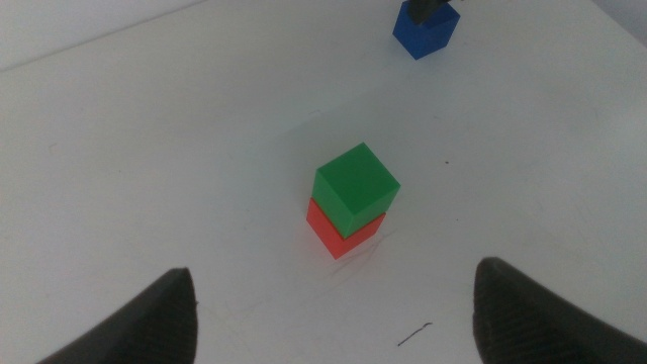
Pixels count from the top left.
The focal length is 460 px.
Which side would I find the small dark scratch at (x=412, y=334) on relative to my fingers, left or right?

right

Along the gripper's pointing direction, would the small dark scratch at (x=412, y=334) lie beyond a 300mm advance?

No

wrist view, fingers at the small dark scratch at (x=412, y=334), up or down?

down

